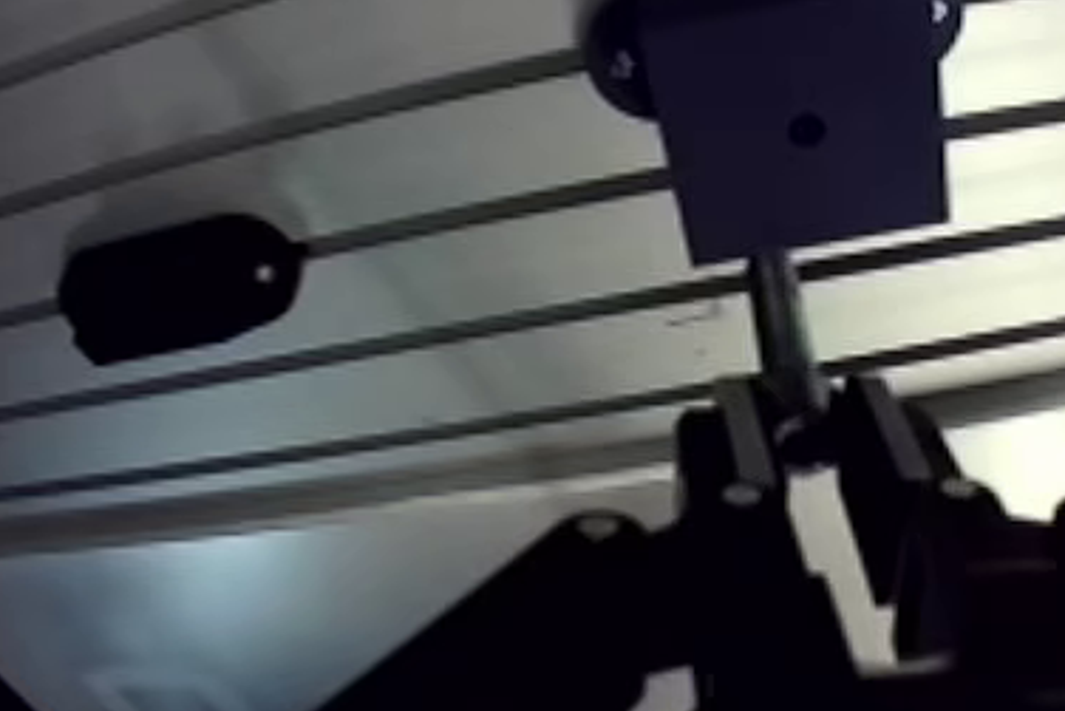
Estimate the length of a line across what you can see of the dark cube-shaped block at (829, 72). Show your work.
True size ~ 7.2 cm
Endpoints: (655, 104), (934, 53)
Size in the image = sqrt((934 - 655)**2 + (104 - 53)**2) = 284 px
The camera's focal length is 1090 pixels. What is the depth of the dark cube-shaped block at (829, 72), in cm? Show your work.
Distance = focal length * true size / size in the image = 1090 * 7.2 / 284 = 27.6 cm
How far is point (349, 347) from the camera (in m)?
0.42
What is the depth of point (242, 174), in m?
0.37
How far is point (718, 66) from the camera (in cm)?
26.6
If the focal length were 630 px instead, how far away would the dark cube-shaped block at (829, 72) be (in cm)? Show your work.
Distance = focal length * true size / size in the image = 630 * 7.2 / 284 = 16.0 cm
